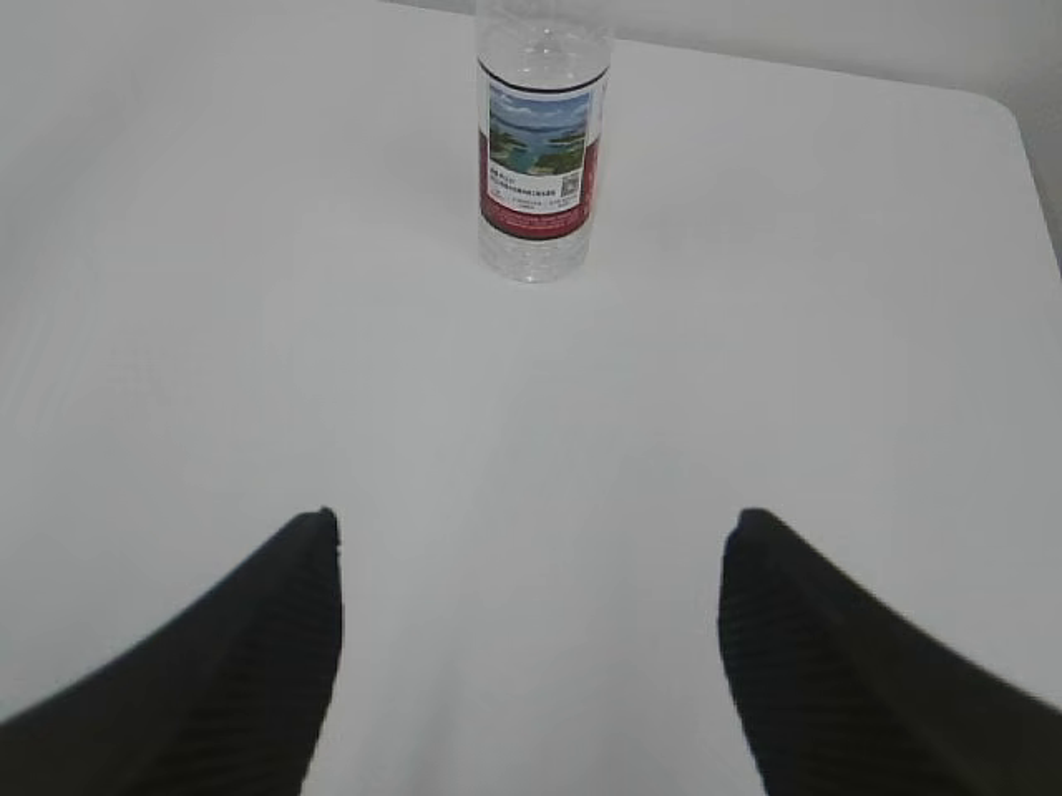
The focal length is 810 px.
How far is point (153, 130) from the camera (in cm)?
51.8
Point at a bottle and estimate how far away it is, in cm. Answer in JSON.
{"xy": [543, 48], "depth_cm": 35.9}
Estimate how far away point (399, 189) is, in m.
0.50
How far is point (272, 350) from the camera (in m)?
0.42
